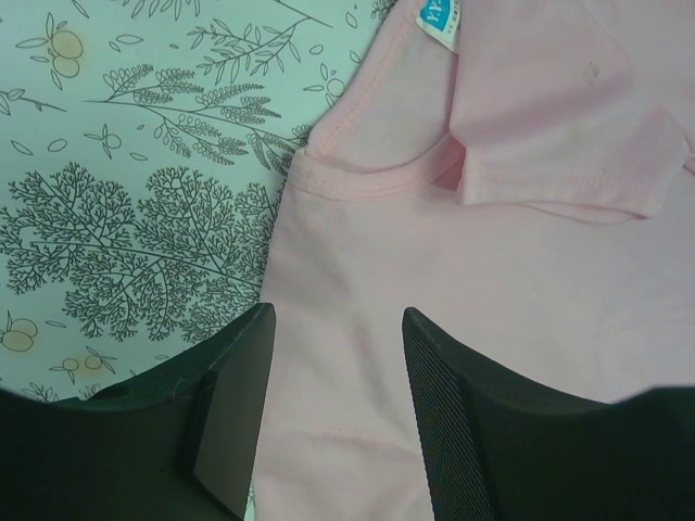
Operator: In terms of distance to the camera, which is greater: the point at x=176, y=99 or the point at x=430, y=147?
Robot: point at x=430, y=147
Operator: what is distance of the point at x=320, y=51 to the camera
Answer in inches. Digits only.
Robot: 7.3
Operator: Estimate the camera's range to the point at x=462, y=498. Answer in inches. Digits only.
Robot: 3.0
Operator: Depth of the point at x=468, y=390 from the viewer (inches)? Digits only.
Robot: 3.0
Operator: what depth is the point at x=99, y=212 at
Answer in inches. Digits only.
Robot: 6.9
